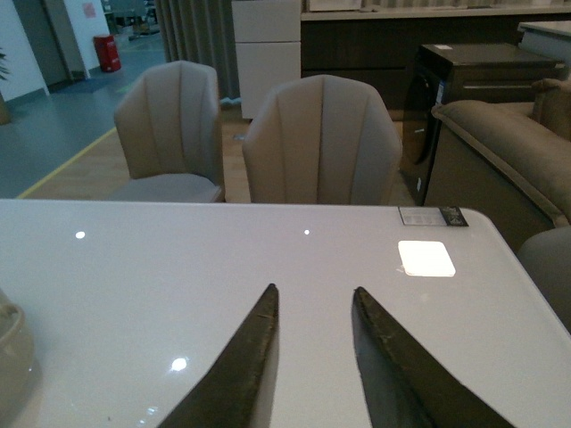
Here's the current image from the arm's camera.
> what's the real distance the spot at pixel (x=502, y=259) to the spot at pixel (x=144, y=90)
Roughly is fine. Write numbers in words.
one hundred twenty-six centimetres
> Guess how far the spot at pixel (x=144, y=90) is from the lens. Roughly is fine. Write numbers in words.
one hundred thirty-one centimetres
> Along the viewing direction, how far away is the spot at pixel (x=151, y=407)? Roughly is fine. Write numbers in words.
forty-three centimetres
> Please give distance of the spot at pixel (x=473, y=231) from the spot at pixel (x=151, y=407). Roughly is fine. Write numbers in words.
sixty-seven centimetres
> The spot at pixel (x=359, y=197) — depth? Roughly is fine. Write numbers in words.
one hundred six centimetres
> Order the spot at pixel (x=489, y=310) and the spot at pixel (x=473, y=231) by distance to the camera: which is closest?
the spot at pixel (x=489, y=310)
